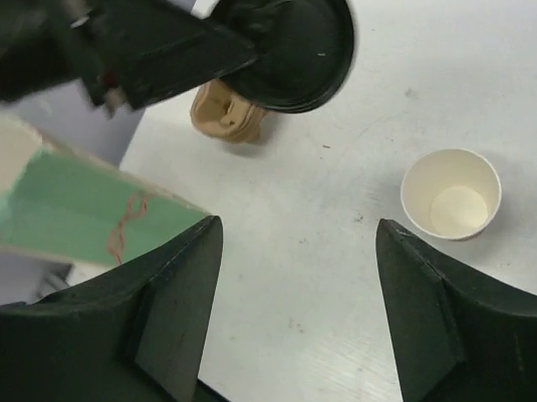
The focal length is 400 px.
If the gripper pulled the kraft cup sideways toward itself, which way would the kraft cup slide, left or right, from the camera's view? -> left
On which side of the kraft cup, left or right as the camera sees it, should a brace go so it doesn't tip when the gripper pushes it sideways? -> right
